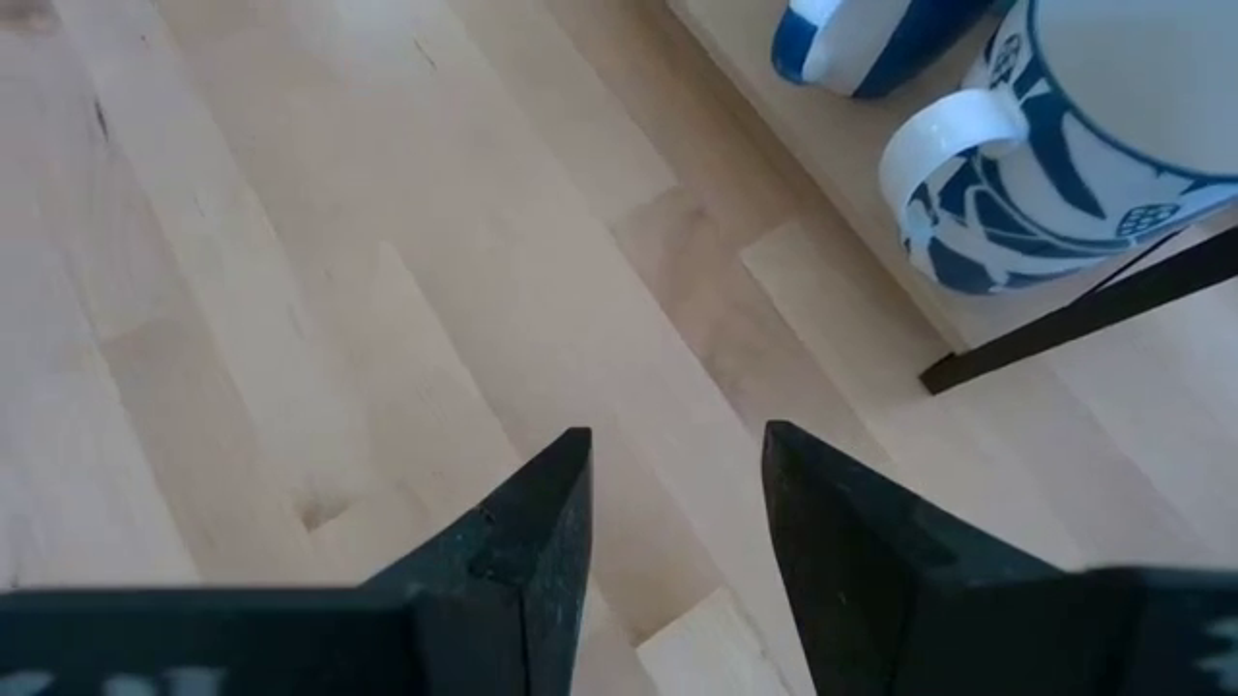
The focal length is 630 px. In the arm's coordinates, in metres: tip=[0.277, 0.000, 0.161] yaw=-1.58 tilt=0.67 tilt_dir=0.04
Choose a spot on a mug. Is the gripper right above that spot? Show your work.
Mug: at (1068, 161)
Spot straight below the gripper: (659, 514)
Gap right in the picture ≈ 0.109 m
Gap up in the picture ≈ 0.085 m
Picture right, in the arm's axes = (cos(yaw), sin(yaw)) = (cos(-1.58), sin(-1.58)) = (-0.009, -1.000)
Picture up, in the arm's axes = (-sin(yaw), cos(yaw)) = (1.000, -0.009)
Move = gap right · picture right + gap up · picture up = 0.109 · (-0.009, -1.000) + 0.085 · (1.000, -0.009) = (0.084, -0.110) m
Target = tip + move = (0.277, 0.000) + (0.084, -0.110) = (0.361, -0.110) m
Distance to move = √(0.084² + (-0.110)²) = 0.138 m
Lined up (within 0.02 m)? 0.138 ≥ 0.02, so no
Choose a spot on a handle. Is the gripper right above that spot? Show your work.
Handle: at (973, 118)
Spot straight below the gripper: (659, 514)
Gap right in the picture ≈ 0.085 m
Gap up in the picture ≈ 0.099 m
Picture right, in the arm's axes = (cos(yaw), sin(yaw)) = (cos(-1.58), sin(-1.58)) = (-0.009, -1.000)
Picture up, in the arm's axes = (-sin(yaw), cos(yaw)) = (1.000, -0.009)
Move = gap right · picture right + gap up · picture up = 0.085 · (-0.009, -1.000) + 0.099 · (1.000, -0.009) = (0.098, -0.086) m
Target = tip + move = (0.277, 0.000) + (0.098, -0.086) = (0.375, -0.086) m
Distance to move = √(0.098² + (-0.086)²) = 0.130 m
Lined up (within 0.02 m)? 0.130 ≥ 0.02, so no
